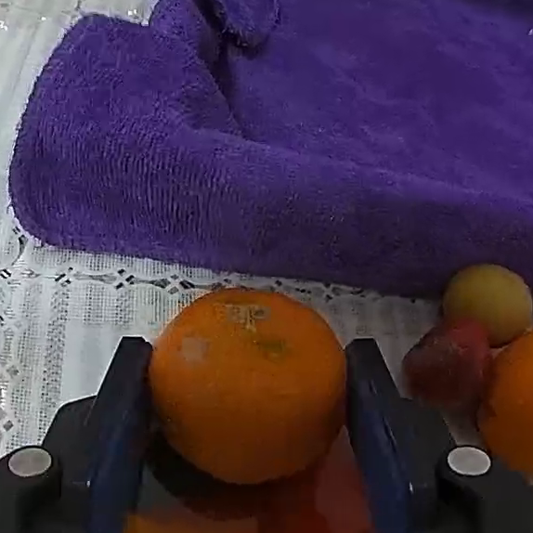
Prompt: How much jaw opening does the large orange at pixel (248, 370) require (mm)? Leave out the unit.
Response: 36

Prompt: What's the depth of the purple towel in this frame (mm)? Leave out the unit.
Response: 207

